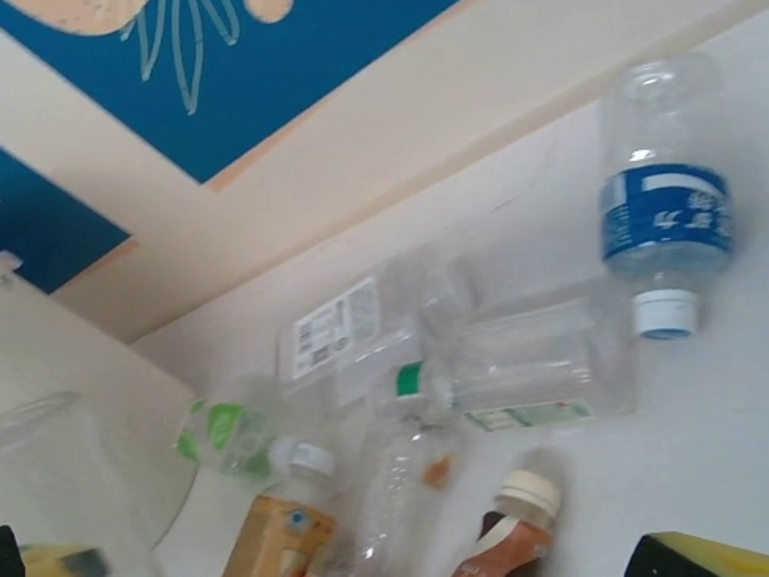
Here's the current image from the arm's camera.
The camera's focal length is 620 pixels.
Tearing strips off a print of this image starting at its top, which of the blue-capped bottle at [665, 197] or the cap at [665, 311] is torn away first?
the blue-capped bottle
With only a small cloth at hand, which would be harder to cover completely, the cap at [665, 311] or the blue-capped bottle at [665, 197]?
the blue-capped bottle
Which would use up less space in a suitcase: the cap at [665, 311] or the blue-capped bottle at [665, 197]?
the cap
